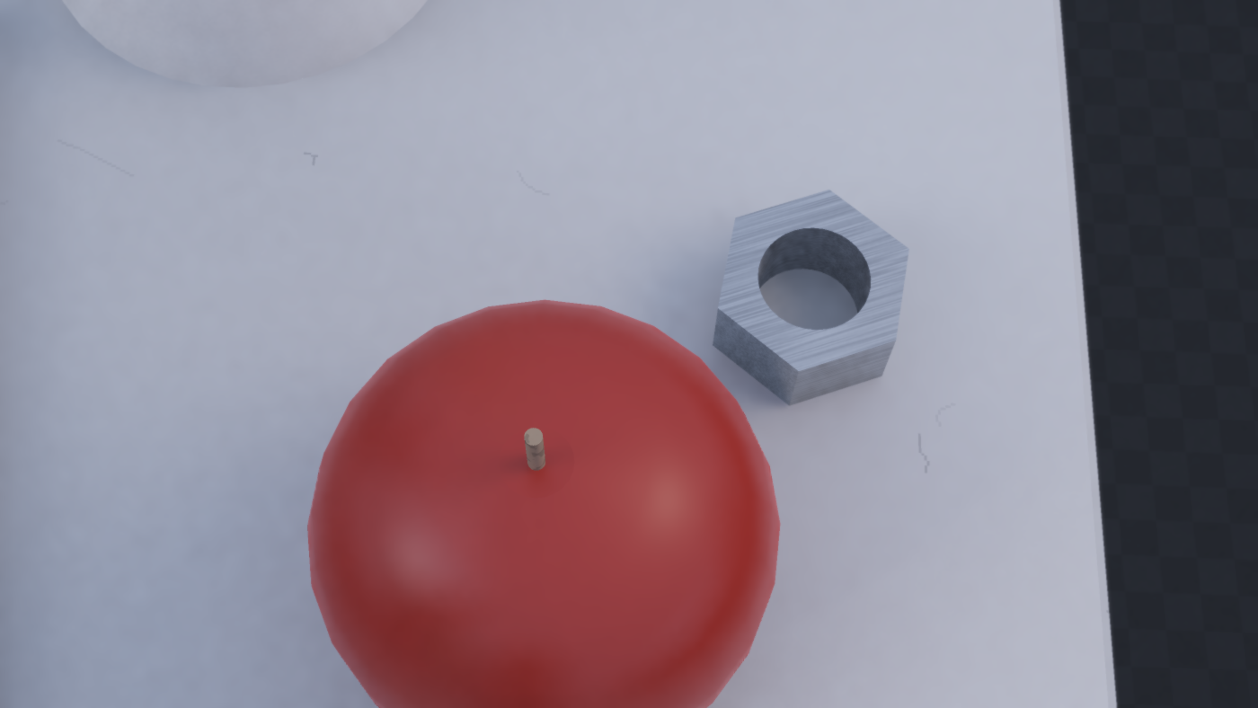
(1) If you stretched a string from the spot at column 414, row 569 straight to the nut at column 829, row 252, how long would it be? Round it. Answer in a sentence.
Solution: It's about 0.11 m.
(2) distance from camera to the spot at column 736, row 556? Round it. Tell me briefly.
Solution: Roughly 0.24 m from the viewpoint.
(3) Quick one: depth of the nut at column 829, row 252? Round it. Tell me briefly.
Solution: Estimated at 0.31 m.
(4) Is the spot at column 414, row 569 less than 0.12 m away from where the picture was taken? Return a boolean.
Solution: False
